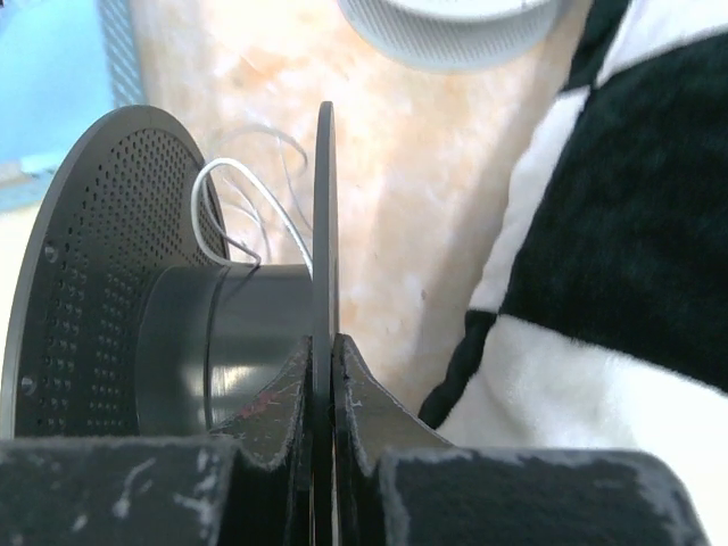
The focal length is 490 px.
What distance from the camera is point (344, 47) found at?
0.392 metres

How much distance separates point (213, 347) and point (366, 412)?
81mm

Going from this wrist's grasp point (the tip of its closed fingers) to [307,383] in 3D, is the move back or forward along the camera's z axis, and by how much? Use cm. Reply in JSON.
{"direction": "back", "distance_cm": 4.3}

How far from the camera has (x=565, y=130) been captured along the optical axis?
0.296m

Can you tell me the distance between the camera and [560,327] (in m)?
0.219

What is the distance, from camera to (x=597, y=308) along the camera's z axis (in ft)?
0.679

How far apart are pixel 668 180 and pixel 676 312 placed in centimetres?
5.8

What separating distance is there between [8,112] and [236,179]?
0.203 metres

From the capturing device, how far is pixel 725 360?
0.176 meters

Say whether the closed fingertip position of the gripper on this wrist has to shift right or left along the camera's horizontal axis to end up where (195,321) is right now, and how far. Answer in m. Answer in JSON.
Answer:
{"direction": "left", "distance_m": 0.044}

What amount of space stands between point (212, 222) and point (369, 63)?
0.788 feet

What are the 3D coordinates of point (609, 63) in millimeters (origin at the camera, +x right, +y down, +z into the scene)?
(141, -121, 288)

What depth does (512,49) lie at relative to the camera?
0.385 metres

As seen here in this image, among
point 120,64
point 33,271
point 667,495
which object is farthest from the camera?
point 120,64

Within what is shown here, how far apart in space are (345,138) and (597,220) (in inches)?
8.37

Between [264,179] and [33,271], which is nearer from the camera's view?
[33,271]

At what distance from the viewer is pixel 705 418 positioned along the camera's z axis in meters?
0.174

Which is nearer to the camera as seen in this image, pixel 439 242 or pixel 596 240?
pixel 596 240

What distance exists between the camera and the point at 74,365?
117 millimetres

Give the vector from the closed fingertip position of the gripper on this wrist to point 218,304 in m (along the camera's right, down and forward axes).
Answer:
(-0.038, -0.011, 0.014)

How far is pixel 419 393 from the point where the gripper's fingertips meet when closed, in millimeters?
222

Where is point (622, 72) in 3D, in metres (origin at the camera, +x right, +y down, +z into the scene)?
(0.137, -0.107, 0.266)

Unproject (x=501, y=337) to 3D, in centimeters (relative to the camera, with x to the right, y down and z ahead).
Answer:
(6.8, 3.2, 25.0)

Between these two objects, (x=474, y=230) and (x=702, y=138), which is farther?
(x=474, y=230)

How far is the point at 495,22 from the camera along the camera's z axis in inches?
14.44

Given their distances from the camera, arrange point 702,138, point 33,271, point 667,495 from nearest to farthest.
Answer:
point 667,495 → point 33,271 → point 702,138

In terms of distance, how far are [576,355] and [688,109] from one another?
0.117m
